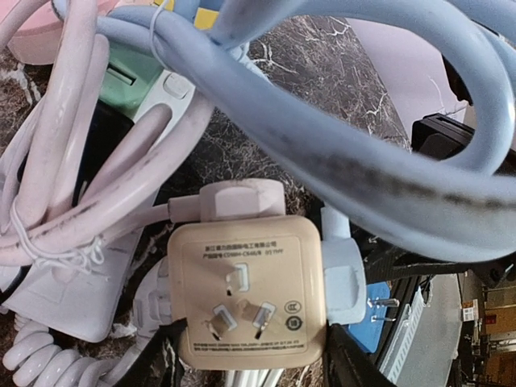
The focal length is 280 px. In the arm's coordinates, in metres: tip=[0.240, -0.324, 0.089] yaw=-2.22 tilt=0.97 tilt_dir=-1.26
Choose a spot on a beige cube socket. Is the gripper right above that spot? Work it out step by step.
Beige cube socket: at (247, 278)
Going straight down, the gripper lands at: (257, 341)
Gap right in the picture ≈ -0.008 m
Gap up in the picture ≈ 0.024 m
Picture right, in the arm's axes = (cos(yaw), sin(yaw)) = (cos(-2.22), sin(-2.22)) = (-0.605, -0.797)
Picture up, in the arm's axes = (-sin(yaw), cos(yaw)) = (0.797, -0.605)
Move = gap right * picture right + gap up * picture up = -0.008 * (-0.605, -0.797) + 0.024 * (0.797, -0.605) = (0.024, -0.008) m
Goal = tip + move = (0.240, -0.324) + (0.024, -0.008) = (0.264, -0.332) m
Length of the move = sqrt(0.024^2 + (-0.008)^2) = 0.025 m
Lined up (within 0.02 m)? 0.025 >= 0.02, so no
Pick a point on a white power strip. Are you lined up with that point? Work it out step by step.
White power strip: at (77, 308)
Going straight down, the gripper lands at: (257, 341)
Gap right in the picture ≈ -0.059 m
Gap up in the picture ≈ 0.007 m
Picture right, in the arm's axes = (cos(yaw), sin(yaw)) = (cos(-2.22), sin(-2.22)) = (-0.605, -0.797)
Picture up, in the arm's axes = (-sin(yaw), cos(yaw)) = (0.797, -0.605)
Move = gap right * picture right + gap up * picture up = -0.059 * (-0.605, -0.797) + 0.007 * (0.797, -0.605) = (0.041, 0.043) m
Goal = tip + move = (0.240, -0.324) + (0.041, 0.043) = (0.281, -0.281) m
Length of the move = sqrt(0.041^2 + 0.043^2) = 0.059 m
Lined up (within 0.02 m)? 0.059 >= 0.02, so no
